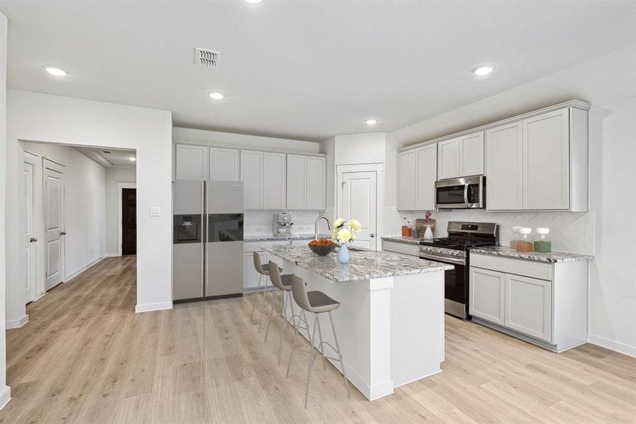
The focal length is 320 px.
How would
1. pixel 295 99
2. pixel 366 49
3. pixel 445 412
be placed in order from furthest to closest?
pixel 295 99 → pixel 366 49 → pixel 445 412

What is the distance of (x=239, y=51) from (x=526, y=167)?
10.2 feet

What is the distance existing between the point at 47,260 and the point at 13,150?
2.28 meters

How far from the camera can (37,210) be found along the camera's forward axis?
4637 millimetres

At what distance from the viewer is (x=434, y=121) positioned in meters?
4.52

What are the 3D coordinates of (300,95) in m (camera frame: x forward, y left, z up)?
(3.72, 0.20, 1.37)

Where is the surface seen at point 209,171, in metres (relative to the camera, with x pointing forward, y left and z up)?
(4.98, 1.71, 0.64)

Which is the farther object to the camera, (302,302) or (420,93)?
(420,93)

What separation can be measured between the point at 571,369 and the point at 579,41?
2.65 meters

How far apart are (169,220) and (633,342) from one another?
16.8 feet

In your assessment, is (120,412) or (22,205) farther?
(22,205)

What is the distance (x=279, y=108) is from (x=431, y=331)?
3184mm

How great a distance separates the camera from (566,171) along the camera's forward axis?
9.99 feet

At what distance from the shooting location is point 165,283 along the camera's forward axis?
13.8 feet

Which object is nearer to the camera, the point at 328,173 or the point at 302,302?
the point at 302,302

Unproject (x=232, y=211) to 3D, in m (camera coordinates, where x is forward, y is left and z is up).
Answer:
(4.74, 1.29, 0.01)

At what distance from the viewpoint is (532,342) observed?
3.13 meters

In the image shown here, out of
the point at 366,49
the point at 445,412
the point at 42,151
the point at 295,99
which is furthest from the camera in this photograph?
the point at 42,151

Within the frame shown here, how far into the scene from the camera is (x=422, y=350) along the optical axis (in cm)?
251

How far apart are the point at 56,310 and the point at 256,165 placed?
3380 millimetres

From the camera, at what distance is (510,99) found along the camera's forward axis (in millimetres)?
3494

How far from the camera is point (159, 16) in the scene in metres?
2.20

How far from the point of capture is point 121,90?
3.53m
